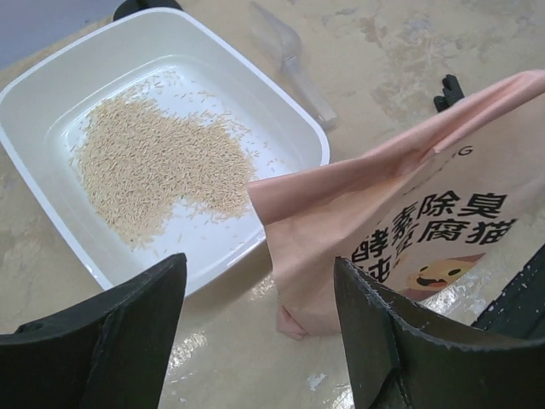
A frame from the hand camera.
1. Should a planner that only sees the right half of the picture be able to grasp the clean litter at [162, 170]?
no
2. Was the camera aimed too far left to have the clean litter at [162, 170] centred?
no
